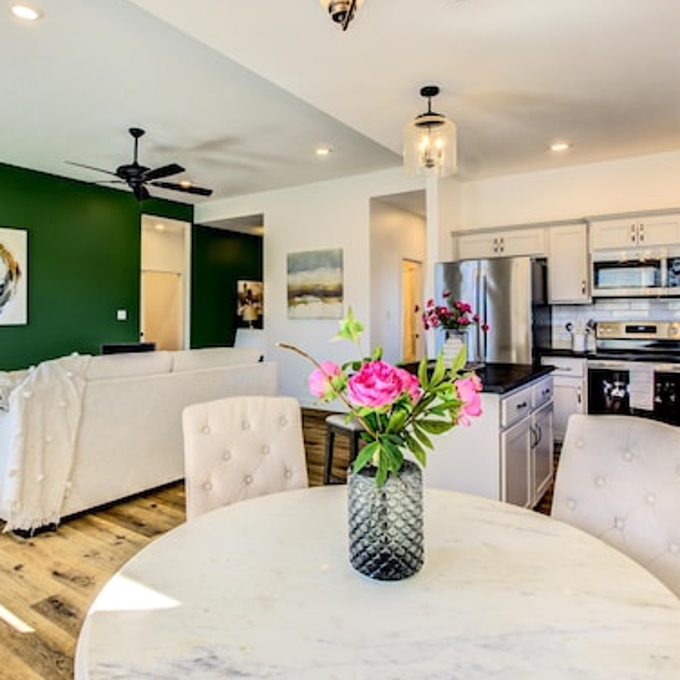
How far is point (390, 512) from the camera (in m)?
1.036
